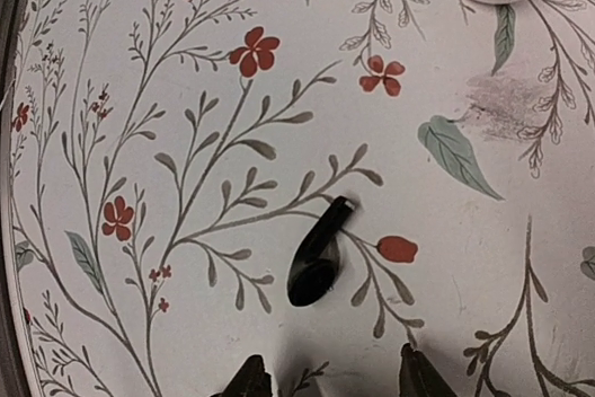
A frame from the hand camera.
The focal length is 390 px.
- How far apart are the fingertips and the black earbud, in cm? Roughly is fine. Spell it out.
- three centimetres
